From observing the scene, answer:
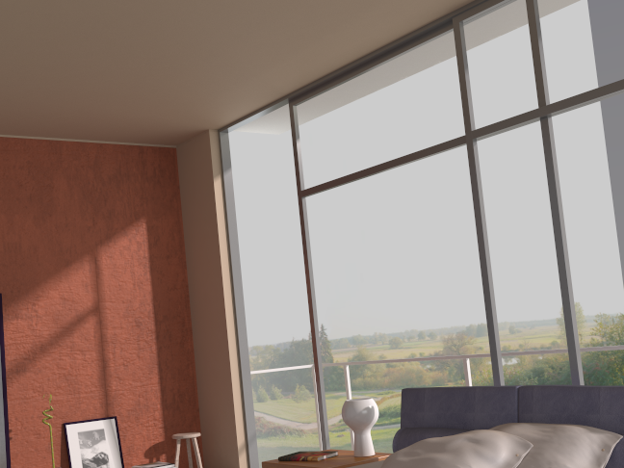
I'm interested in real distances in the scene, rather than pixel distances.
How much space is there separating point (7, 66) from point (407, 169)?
19641 millimetres

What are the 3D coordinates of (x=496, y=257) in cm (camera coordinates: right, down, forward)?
(508, 67, 2399)

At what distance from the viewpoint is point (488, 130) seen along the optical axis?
5045 millimetres

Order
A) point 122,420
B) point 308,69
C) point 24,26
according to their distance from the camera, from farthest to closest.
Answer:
point 122,420 → point 308,69 → point 24,26

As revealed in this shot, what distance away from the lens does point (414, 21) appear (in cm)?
534

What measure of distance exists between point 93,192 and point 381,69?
8.67 ft

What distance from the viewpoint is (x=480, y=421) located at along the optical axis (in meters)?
4.50

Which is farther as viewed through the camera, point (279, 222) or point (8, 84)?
point (279, 222)

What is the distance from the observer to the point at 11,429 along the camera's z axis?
20.9 feet

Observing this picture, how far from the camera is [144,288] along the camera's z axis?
729 centimetres

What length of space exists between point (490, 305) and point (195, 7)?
237cm

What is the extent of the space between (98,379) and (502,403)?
371 centimetres

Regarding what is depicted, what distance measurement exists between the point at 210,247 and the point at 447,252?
17412 millimetres

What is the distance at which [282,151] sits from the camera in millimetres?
24530

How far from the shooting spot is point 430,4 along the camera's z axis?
5098 mm

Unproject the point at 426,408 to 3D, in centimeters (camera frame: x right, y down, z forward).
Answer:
(64, 98, 481)

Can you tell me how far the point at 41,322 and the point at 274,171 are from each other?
18.0 metres

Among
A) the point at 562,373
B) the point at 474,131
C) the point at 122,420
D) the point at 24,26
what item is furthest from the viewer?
the point at 562,373

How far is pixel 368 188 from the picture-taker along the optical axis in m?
24.3

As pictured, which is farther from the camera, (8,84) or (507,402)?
(8,84)

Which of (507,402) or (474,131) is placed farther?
(474,131)

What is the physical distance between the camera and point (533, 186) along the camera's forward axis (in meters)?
24.2

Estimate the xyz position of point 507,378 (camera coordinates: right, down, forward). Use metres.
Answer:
(5.32, 3.97, 23.57)
